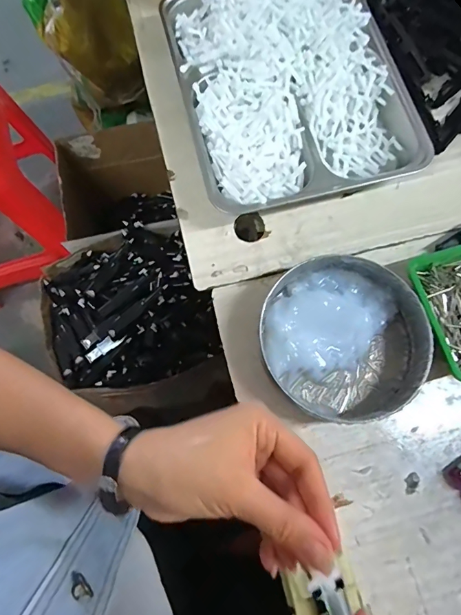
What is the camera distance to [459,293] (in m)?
0.35

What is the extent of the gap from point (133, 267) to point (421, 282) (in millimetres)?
510

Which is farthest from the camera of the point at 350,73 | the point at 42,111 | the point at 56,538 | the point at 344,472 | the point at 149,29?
the point at 42,111

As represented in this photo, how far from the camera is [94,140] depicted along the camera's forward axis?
810 mm

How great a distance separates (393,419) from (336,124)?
0.30 meters

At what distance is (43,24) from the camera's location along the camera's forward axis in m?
0.53

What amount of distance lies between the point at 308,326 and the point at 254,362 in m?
0.06

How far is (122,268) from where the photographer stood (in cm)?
70.5

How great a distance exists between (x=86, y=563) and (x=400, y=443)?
0.862 feet

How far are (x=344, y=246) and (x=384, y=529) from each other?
0.828 feet

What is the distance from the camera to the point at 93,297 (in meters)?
0.70

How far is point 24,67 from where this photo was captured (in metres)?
1.42

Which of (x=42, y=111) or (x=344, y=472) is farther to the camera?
(x=42, y=111)

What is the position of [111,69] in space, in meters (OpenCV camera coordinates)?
(-0.199, -0.395, 0.632)

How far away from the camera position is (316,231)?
39.7 cm

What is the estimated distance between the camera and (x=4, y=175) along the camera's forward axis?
73.0 centimetres

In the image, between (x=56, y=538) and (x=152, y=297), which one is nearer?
(x=56, y=538)

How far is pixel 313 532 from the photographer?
20.2 centimetres

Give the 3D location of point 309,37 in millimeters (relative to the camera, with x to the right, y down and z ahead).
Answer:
(81, -279, 399)

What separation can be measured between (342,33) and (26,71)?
1.49 metres

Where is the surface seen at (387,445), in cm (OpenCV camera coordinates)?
(13.6, 11.9, 34.6)

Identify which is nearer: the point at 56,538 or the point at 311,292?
the point at 56,538

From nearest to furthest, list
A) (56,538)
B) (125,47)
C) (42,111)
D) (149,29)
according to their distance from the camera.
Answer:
(56,538) → (149,29) → (125,47) → (42,111)
